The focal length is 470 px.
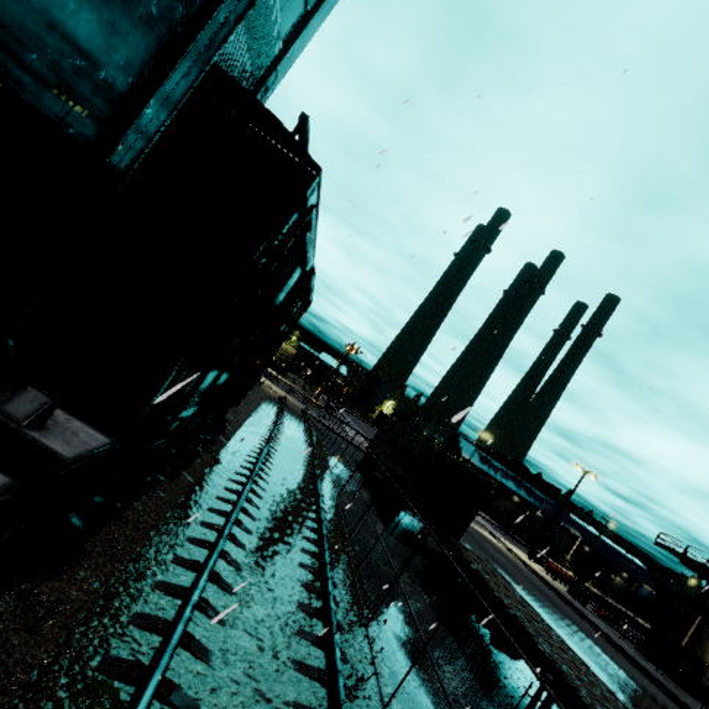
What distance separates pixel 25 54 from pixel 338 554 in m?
10.8

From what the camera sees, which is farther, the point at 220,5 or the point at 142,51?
the point at 220,5

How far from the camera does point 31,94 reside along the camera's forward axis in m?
1.39

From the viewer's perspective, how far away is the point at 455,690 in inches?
346

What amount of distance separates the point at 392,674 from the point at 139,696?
4.79 metres

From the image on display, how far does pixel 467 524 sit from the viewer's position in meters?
18.4

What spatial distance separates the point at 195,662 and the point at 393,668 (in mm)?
4104

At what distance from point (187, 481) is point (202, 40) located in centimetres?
889

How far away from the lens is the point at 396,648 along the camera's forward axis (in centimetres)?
831

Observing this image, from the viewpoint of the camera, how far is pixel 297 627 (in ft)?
21.6

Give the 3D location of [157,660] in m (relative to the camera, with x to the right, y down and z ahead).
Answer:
(-1.87, 2.92, 4.32)

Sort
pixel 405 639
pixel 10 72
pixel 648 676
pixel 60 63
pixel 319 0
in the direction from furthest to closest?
1. pixel 648 676
2. pixel 319 0
3. pixel 405 639
4. pixel 60 63
5. pixel 10 72

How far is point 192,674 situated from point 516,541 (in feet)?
215

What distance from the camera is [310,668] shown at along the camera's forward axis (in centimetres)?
578

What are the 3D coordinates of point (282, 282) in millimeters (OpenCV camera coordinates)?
(-1146, -1122, 7702)

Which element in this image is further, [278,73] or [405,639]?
[278,73]

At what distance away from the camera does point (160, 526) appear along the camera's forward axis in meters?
7.09

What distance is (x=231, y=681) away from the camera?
15.7ft

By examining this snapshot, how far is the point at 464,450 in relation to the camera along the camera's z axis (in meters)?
72.3

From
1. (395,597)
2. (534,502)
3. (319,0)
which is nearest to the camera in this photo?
(395,597)

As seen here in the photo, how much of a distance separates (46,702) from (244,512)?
231 inches

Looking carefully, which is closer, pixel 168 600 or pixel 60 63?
pixel 60 63

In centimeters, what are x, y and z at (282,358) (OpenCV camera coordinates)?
(-1003, 96, 6674)
